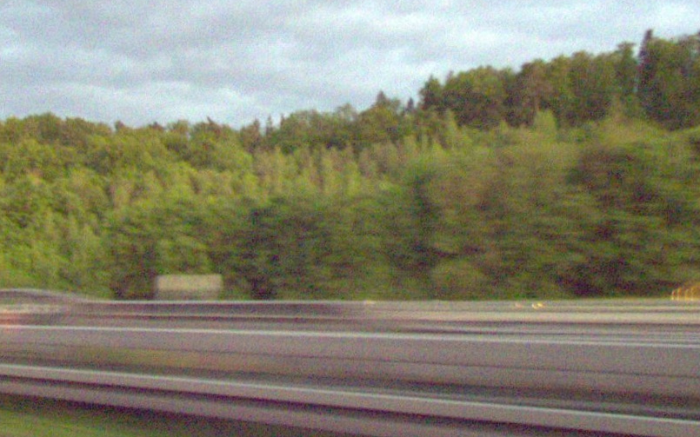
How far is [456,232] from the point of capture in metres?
78.1

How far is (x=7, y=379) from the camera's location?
362 inches

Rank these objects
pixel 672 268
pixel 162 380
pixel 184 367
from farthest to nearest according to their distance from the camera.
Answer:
1. pixel 672 268
2. pixel 184 367
3. pixel 162 380

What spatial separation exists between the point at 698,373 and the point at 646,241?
7137 centimetres

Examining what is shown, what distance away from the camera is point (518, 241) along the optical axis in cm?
7456

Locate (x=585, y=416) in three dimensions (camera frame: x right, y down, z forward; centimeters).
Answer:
(143, 118, 540)

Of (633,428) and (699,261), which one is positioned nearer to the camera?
(633,428)

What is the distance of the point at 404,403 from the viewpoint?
6.11 m

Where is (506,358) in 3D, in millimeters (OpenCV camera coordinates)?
(1091, 964, 6207)

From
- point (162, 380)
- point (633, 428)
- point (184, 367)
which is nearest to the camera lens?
point (633, 428)

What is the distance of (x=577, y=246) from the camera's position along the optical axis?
74349 mm

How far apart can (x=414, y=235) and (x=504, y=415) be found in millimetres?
74853

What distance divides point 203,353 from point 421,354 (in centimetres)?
251

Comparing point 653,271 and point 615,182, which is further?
point 615,182

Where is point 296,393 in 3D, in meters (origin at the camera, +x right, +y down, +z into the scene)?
(-0.42, 1.34, 6.75)

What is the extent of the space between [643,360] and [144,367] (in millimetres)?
5329

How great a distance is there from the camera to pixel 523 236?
242 feet

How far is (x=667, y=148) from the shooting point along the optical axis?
77.5 metres

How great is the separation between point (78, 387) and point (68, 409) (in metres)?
1.76

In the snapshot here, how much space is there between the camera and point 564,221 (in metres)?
72.8

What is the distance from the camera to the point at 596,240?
7677 centimetres

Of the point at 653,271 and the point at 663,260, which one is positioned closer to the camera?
the point at 653,271

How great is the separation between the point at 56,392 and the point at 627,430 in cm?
571
